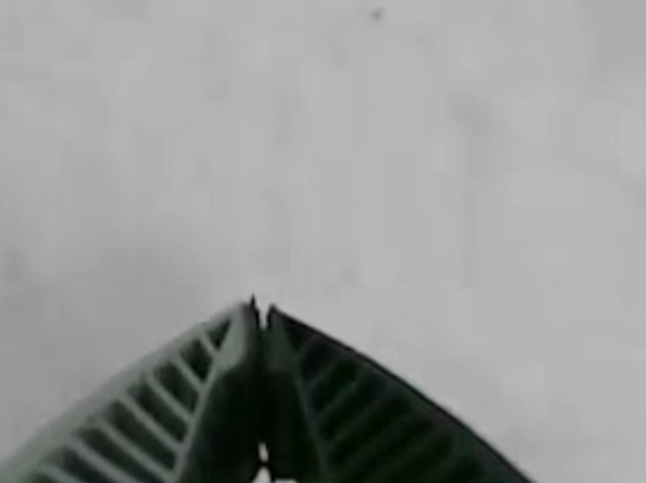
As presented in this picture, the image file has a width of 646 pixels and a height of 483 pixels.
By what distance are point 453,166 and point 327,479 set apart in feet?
0.202

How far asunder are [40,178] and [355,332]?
0.050 metres

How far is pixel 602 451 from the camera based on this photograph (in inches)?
5.78

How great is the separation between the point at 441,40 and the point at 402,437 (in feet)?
0.226

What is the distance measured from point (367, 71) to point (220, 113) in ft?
0.074

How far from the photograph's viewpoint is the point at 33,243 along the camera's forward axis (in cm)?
15.0

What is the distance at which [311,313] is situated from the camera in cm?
15.0

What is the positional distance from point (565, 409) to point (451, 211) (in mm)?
31

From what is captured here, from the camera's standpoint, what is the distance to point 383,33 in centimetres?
15.4

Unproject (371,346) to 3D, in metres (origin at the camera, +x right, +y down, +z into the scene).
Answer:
(0.007, 0.015, 0.150)

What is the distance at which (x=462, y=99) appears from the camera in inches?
5.99

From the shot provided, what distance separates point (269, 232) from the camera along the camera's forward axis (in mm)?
151

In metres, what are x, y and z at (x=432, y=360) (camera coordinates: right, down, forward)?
(0.015, 0.016, 0.149)

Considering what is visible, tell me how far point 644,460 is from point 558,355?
0.018 m

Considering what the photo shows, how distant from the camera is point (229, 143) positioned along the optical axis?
0.152 metres

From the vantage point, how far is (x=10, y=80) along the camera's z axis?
153 mm

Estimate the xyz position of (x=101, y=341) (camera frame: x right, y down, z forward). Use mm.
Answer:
(-31, 14, 149)

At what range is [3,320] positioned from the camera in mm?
149
